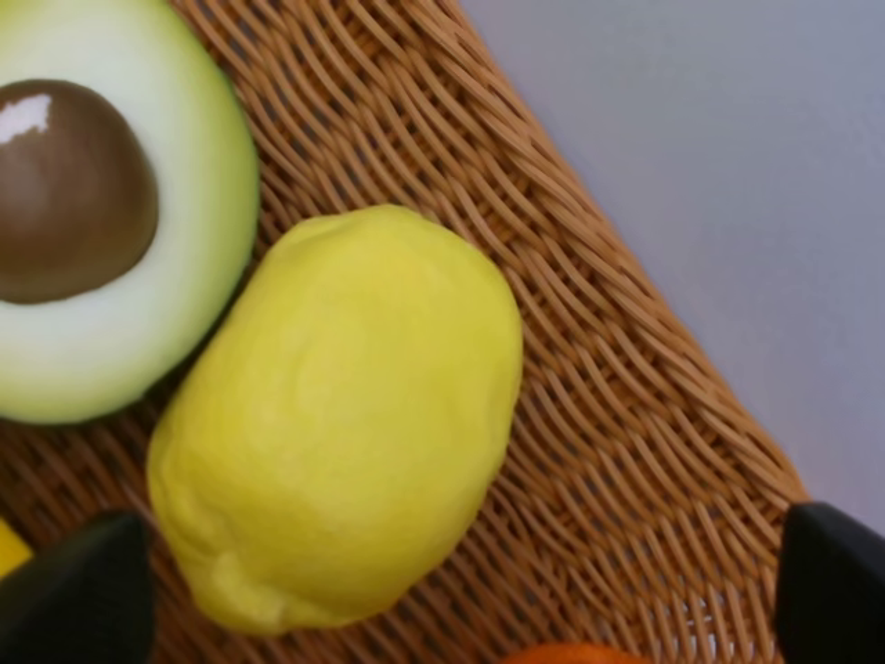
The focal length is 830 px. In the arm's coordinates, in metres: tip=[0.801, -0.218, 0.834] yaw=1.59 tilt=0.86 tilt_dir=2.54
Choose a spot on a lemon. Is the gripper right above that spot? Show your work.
Lemon: pixel (339, 417)
Where the gripper would land: (404, 553)
Error right in the image ≈ -0.013 m
Error up in the image ≈ 0.020 m
Image right, in the arm's axes = (cos(yaw), sin(yaw)) = (cos(1.59), sin(1.59)) = (-0.019, 1.000)
Image up, in the arm's axes = (-sin(yaw), cos(yaw)) = (-1.000, -0.019)
Move = error right × image right + error up × image up = -0.013 × (-0.019, 1.000) + 0.020 × (-1.000, -0.019) = (-0.020, -0.013) m
Goal = tip + move = (0.801, -0.218) + (-0.020, -0.013) = (0.781, -0.231) m
Length of the move = √((-0.020)² + (-0.013)²) = 0.024 m
Lined up (within 0.02 m)? 0.024 ≥ 0.02, so no
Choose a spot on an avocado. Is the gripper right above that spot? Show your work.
Avocado: pixel (97, 208)
Where the gripper would land: (404, 553)
Error right in the image ≈ -0.049 m
Error up in the image ≈ 0.053 m
Image right, in the arm's axes = (cos(yaw), sin(yaw)) = (cos(1.59), sin(1.59)) = (-0.019, 1.000)
Image up, in the arm's axes = (-sin(yaw), cos(yaw)) = (-1.000, -0.019)
Move = error right × image right + error up × image up = -0.049 × (-0.019, 1.000) + 0.053 × (-1.000, -0.019) = (-0.052, -0.050) m
Goal = tip + move = (0.801, -0.218) + (-0.052, -0.050) = (0.749, -0.268) m
Length of the move = √((-0.052)² + (-0.050)²) = 0.072 m
Lined up (within 0.02 m)? 0.072 ≥ 0.02, so no
